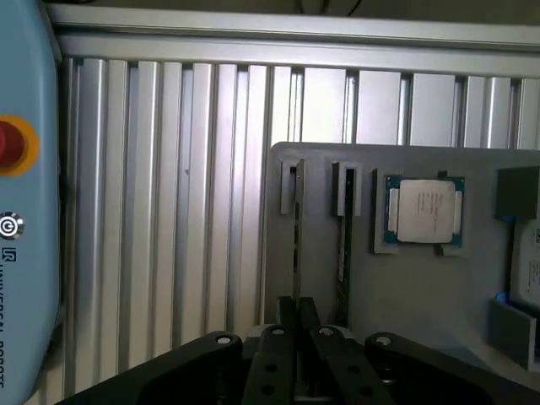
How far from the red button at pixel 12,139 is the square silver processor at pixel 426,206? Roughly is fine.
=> 26 cm
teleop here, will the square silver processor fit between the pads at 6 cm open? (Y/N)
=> Y
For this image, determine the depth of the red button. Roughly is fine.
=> 19 cm
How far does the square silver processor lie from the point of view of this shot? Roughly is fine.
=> 22 cm
